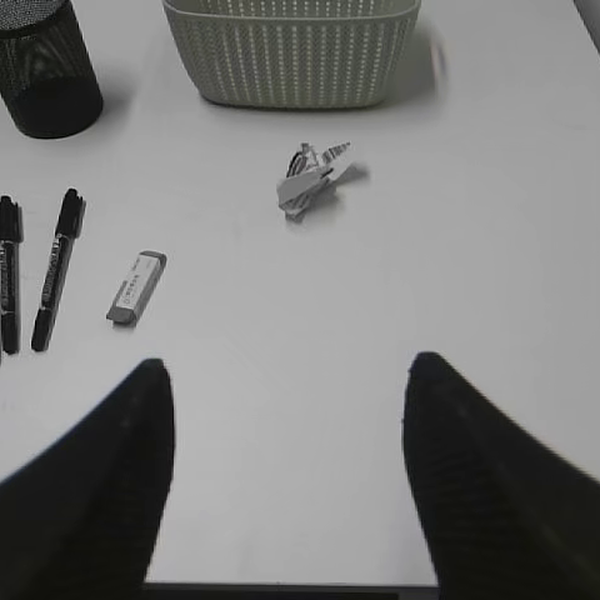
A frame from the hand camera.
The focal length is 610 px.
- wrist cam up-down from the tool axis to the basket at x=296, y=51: up: 36 mm
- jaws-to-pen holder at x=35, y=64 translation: left: 184 mm, then up: 27 mm, then forward: 390 mm
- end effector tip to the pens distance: 348 mm
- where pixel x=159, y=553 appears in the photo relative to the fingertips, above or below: below
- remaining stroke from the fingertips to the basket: 395 mm
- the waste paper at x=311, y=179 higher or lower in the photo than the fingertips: higher
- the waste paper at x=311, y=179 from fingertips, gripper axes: right: 19 mm, then down: 43 mm, then forward: 323 mm
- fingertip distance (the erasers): 298 mm
